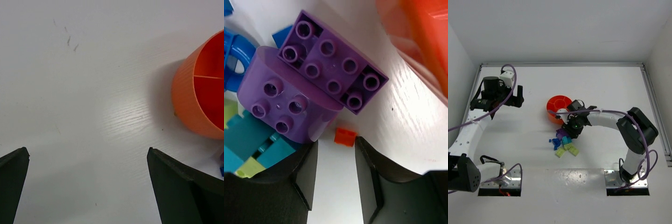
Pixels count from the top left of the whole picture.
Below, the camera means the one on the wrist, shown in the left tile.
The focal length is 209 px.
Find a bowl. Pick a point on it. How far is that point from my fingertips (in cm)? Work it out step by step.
Where the fingertips would meet: pixel (87, 153), depth ≈ 14.9 cm
Bowl: pixel (222, 90), depth ≈ 27.6 cm
Forward = object depth - fingertip depth = 27.6 - 14.9 = 12.7 cm
Right of the fingertips ≈ 17.5 cm
Down from the fingertips ≈ -6.8 cm
Distance = √(forward² + right² + down²) = √(12.7² + 17.5² + (-6.8)²) = 22.7 cm
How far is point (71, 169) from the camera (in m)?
0.336
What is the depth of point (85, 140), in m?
0.340
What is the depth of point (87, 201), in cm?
33.4
